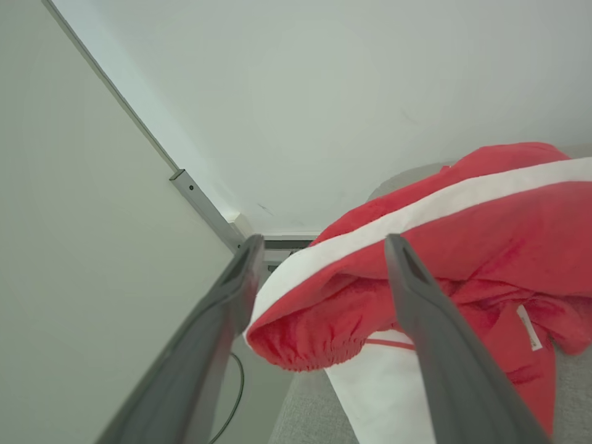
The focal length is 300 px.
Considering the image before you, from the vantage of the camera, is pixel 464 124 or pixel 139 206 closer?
pixel 464 124

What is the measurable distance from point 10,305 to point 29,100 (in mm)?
369

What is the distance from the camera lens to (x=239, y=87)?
0.658m

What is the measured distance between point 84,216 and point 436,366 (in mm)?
747

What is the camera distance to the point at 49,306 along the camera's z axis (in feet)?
1.910

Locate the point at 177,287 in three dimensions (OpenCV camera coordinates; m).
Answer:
(-0.309, 0.173, 0.800)

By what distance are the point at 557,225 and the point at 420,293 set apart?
0.163 metres

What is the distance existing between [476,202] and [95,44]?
0.889 meters

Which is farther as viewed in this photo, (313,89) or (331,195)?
(331,195)

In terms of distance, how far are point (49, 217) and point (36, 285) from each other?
5.02 inches

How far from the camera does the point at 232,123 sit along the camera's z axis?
0.725m

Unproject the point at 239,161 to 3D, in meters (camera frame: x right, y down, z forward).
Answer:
(-0.144, -0.155, 0.797)

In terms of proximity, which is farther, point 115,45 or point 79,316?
point 115,45

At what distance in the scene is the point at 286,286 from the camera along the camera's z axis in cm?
16.3

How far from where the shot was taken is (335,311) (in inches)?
6.85

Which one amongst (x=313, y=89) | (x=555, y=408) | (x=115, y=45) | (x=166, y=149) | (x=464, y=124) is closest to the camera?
(x=555, y=408)

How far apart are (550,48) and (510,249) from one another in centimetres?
41.7

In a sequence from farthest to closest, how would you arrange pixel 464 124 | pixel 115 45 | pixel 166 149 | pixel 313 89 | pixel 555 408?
pixel 166 149 → pixel 115 45 → pixel 313 89 → pixel 464 124 → pixel 555 408

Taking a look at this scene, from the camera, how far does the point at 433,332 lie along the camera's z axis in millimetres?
68

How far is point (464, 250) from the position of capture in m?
0.169

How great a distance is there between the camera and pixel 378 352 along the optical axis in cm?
21.6

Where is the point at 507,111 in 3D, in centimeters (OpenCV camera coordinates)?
(34.8, -18.3, 46.4)

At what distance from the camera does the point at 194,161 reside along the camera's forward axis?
0.867 metres
